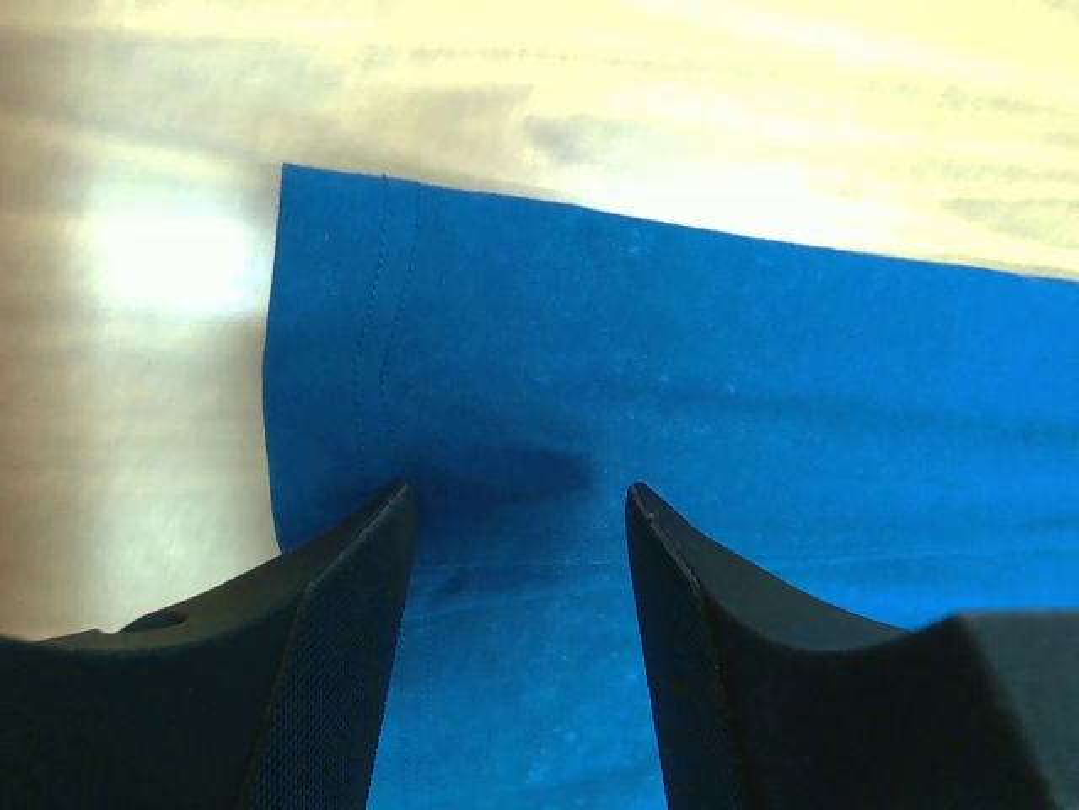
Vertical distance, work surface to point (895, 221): 0 millimeters.
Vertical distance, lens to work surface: 147 millimeters.
